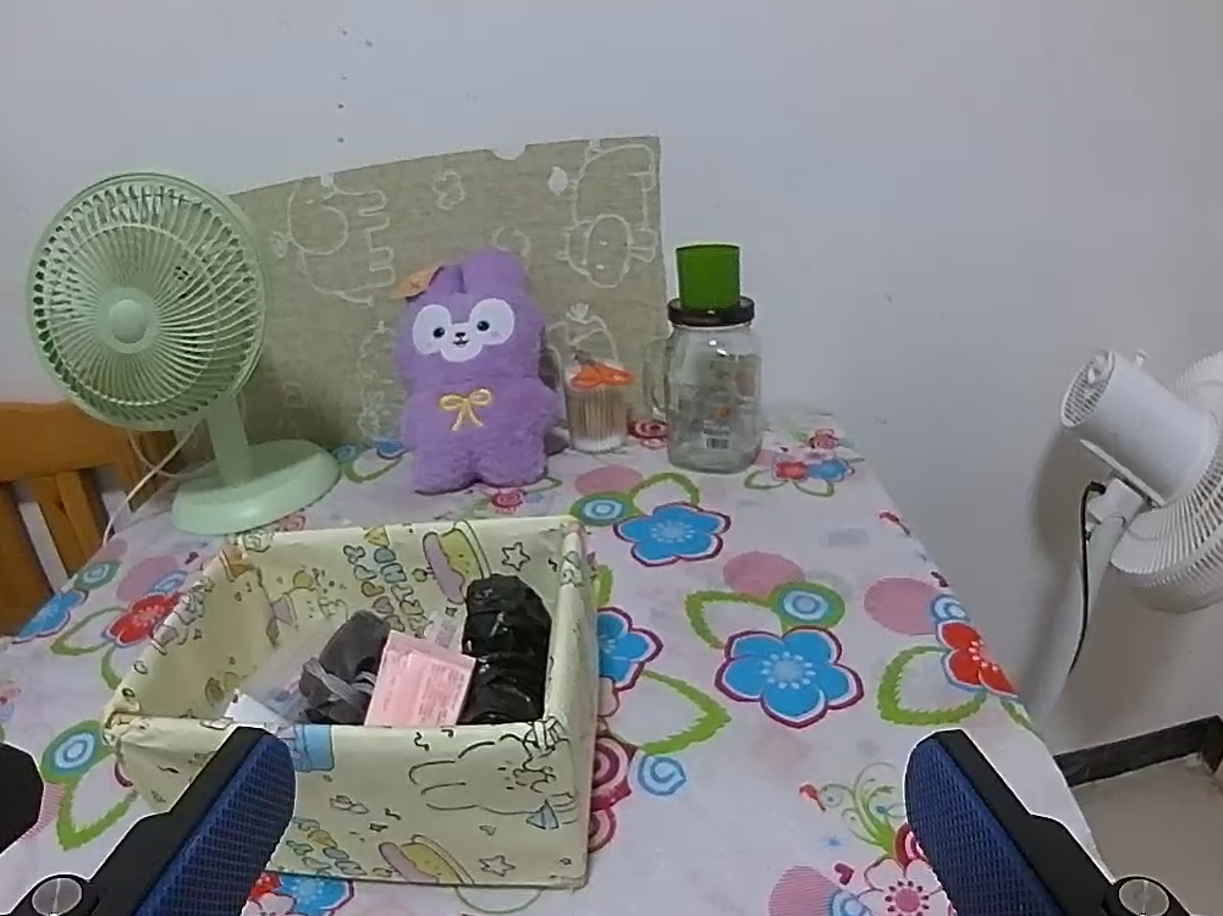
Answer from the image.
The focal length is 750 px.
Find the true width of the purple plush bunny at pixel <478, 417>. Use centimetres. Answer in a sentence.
The purple plush bunny at pixel <478, 417> is roughly 12.4 cm across.

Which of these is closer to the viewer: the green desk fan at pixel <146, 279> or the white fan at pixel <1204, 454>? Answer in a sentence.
Weighing the green desk fan at pixel <146, 279> against the white fan at pixel <1204, 454> for camera distance, the nearer is the green desk fan.

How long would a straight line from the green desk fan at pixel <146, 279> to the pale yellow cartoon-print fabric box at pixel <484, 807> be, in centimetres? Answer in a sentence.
In the real scene, the green desk fan at pixel <146, 279> and the pale yellow cartoon-print fabric box at pixel <484, 807> are separated by 46.1 cm, point to point.

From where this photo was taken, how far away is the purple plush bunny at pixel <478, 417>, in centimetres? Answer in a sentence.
The distance from the camera to the purple plush bunny at pixel <478, 417> is 62.0 cm.

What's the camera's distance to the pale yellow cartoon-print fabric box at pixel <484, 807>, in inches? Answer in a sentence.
The pale yellow cartoon-print fabric box at pixel <484, 807> appears at a camera distance of 10.3 in.

